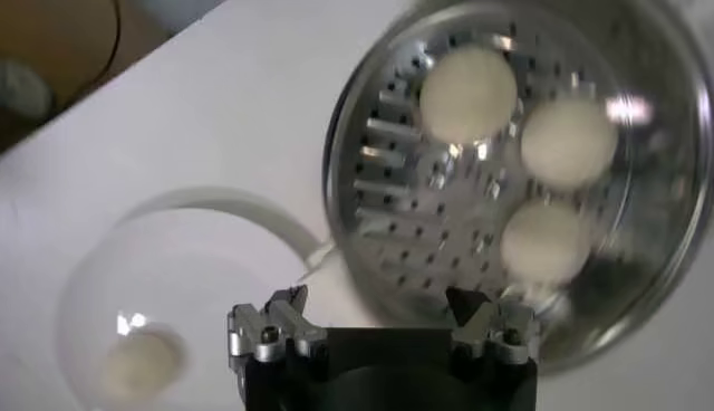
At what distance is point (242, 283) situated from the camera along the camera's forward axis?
1.480 ft

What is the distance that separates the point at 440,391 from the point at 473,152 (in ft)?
0.753

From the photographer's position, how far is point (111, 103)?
40.3 cm

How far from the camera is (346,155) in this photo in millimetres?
297

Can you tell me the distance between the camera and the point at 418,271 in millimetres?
332

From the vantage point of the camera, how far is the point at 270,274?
449mm

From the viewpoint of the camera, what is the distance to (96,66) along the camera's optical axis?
919mm

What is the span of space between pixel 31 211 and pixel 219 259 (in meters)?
0.212

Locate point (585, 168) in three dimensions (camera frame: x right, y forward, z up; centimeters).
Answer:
(18.1, 29.4, 3.2)

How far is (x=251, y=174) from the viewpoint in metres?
0.438

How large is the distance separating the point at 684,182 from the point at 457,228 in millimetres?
182

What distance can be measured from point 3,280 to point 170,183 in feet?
0.715

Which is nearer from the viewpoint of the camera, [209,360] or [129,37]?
[209,360]

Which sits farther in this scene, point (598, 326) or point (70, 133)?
point (70, 133)

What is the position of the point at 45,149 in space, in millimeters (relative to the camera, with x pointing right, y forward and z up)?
(-351, 402, 64)

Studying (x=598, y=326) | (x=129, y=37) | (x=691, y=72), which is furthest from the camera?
(x=129, y=37)

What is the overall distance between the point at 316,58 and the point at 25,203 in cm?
36.8

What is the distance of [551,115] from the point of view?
0.301 m

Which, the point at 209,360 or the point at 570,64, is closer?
the point at 570,64

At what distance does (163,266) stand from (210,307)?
75 millimetres

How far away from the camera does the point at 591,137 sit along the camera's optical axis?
28.6 centimetres

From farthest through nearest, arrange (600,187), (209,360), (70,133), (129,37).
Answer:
(129,37) > (209,360) > (70,133) > (600,187)

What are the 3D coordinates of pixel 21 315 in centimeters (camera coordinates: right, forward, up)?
(-39.9, 42.6, -12.7)
